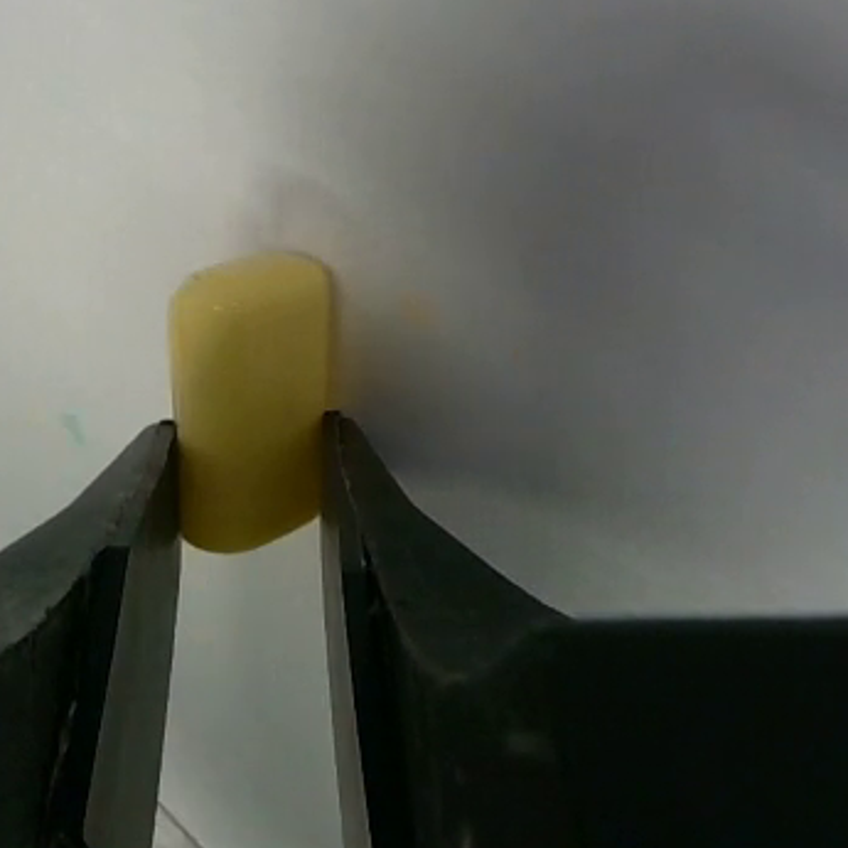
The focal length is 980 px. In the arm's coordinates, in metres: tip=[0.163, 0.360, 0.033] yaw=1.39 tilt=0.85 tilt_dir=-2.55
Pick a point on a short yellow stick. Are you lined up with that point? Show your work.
Short yellow stick: pixel (247, 389)
Where the gripper would land if lowered straight down: (253, 442)
Gap right in the picture ≈ 0.007 m
Gap up in the picture ≈ 0.013 m
Picture right, in the arm's axes = (cos(yaw), sin(yaw)) = (cos(1.39), sin(1.39)) = (0.180, 0.984)
Picture up, in the arm's axes = (-sin(yaw), cos(yaw)) = (-0.984, 0.180)
Move = gap right × picture right + gap up × picture up = 0.007 × (0.180, 0.984) + 0.013 × (-0.984, 0.180) = (-0.012, 0.009) m
Target = tip + move = (0.163, 0.360) + (-0.012, 0.009) = (0.151, 0.369) m
Distance to move = √((-0.012)² + 0.009²) = 0.015 m
Lined up (within 0.02 m)? 0.015 < 0.02, so yes
